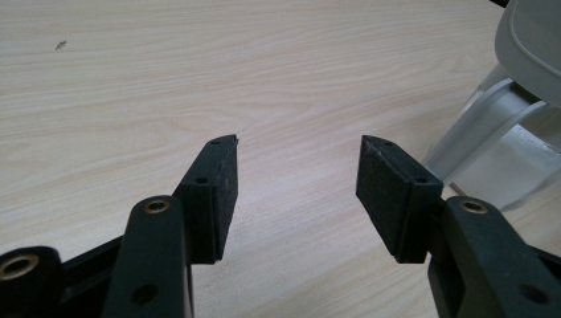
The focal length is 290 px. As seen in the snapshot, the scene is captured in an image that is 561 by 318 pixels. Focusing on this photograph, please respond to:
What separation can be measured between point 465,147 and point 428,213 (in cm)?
11.3

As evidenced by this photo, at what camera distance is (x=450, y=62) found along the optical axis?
35.6 centimetres

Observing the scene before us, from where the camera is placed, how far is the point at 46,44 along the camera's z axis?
0.258m

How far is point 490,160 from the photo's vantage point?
0.190 metres

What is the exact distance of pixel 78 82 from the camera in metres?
0.234

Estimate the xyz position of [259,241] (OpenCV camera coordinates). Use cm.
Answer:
(-1.2, 4.9, 17.2)

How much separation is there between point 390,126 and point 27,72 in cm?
31.0

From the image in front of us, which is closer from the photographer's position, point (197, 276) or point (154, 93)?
point (197, 276)

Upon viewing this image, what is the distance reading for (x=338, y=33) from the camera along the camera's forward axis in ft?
1.174

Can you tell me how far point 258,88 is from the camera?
26.4cm

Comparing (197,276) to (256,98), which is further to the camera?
(256,98)

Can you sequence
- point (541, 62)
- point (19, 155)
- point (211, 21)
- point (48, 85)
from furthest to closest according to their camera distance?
point (211, 21) > point (48, 85) > point (19, 155) > point (541, 62)

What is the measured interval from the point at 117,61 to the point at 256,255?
0.713ft

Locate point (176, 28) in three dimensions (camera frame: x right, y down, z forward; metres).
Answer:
(-0.113, -0.142, 0.310)

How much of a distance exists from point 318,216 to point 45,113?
0.691ft

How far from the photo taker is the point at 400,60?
33.9 centimetres

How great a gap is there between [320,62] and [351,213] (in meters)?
0.181

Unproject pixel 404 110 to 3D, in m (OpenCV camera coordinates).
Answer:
(0.120, -0.047, 0.277)

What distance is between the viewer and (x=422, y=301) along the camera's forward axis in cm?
16.4

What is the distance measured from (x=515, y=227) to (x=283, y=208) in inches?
6.72

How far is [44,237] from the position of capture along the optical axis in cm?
15.5

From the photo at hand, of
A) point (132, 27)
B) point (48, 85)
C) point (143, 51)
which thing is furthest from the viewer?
point (132, 27)
